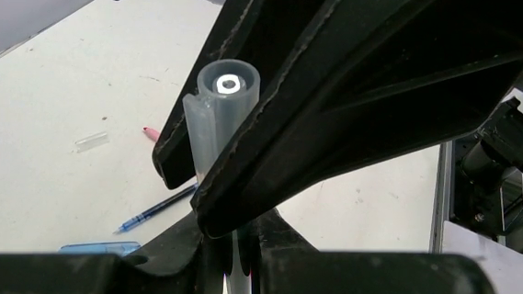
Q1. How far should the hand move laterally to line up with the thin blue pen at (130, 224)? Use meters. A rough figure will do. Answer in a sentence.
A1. The off-center distance of the thin blue pen at (130, 224) from the gripper centerline is 0.14 m left.

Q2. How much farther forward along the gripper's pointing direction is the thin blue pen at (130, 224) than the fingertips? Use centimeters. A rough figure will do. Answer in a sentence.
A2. The fingertips would draw even with the thin blue pen at (130, 224) after a forward move of 12 cm.

